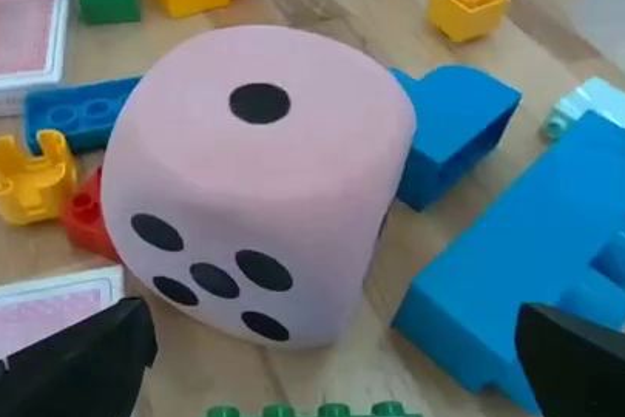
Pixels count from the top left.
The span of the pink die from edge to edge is 7.8 cm.
